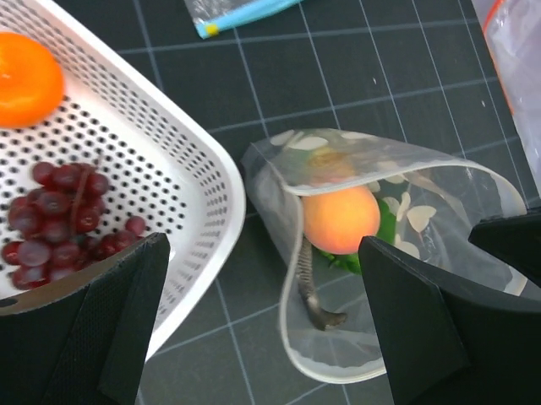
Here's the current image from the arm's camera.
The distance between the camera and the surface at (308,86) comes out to forty-four centimetres.
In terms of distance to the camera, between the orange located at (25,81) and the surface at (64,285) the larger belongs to the orange located at (25,81).
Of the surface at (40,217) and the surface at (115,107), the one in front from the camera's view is the surface at (40,217).
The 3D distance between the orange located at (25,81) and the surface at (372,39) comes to forty-four centimetres.
